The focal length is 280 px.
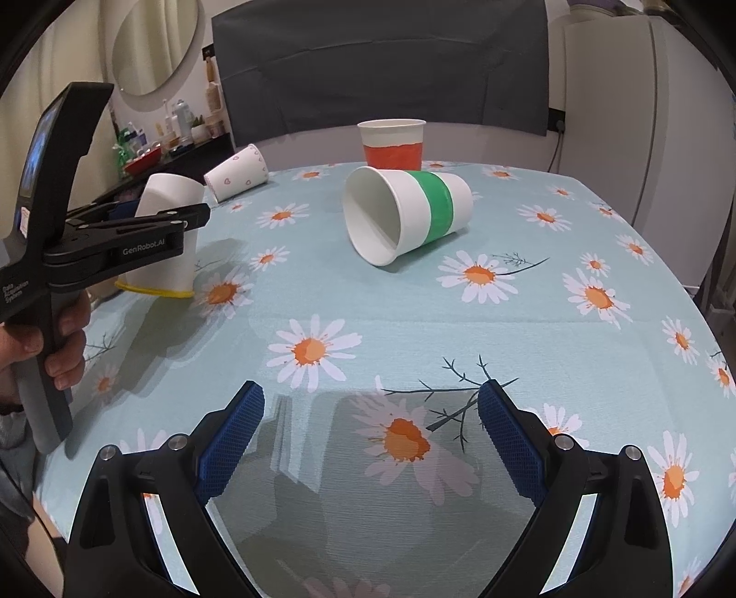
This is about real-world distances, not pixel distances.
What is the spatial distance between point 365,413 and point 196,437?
8.2cm

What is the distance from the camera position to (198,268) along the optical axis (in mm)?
245

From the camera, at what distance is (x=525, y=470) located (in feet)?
0.211

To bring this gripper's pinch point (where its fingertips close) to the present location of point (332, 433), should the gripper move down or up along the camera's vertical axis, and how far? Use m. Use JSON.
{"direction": "down", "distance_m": 0.024}

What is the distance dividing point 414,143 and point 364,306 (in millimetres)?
181

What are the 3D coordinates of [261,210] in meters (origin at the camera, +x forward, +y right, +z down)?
(0.327, -0.133, -0.120)

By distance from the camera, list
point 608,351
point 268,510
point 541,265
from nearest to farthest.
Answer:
point 268,510, point 608,351, point 541,265

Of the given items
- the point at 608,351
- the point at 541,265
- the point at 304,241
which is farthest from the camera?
the point at 304,241

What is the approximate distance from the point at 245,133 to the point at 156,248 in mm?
1036

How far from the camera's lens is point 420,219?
0.180m

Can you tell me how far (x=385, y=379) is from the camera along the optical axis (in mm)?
144

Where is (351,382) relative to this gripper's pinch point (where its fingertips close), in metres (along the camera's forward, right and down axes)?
(0.015, -0.009, 0.003)

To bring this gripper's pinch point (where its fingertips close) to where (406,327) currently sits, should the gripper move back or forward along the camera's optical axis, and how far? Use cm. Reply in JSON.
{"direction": "forward", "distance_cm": 4.0}

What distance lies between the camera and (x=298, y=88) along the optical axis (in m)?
0.731

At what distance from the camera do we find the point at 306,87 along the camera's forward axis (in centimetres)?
73.0

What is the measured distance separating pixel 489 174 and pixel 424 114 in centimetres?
57.3

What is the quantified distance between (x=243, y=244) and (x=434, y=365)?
0.222 metres

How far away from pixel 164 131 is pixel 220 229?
106.6cm

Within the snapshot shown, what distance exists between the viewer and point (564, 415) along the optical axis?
113mm

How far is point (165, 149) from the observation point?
2.639ft

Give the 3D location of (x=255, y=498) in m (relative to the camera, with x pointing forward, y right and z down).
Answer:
(0.100, -0.051, 0.088)

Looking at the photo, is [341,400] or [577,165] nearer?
[341,400]

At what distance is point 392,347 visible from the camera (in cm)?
15.9

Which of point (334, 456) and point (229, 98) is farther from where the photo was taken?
point (229, 98)

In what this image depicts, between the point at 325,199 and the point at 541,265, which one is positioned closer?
the point at 541,265

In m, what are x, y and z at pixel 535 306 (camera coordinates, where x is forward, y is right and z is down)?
(0.170, 0.116, 0.000)

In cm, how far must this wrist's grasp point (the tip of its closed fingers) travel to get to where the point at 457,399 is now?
4.6
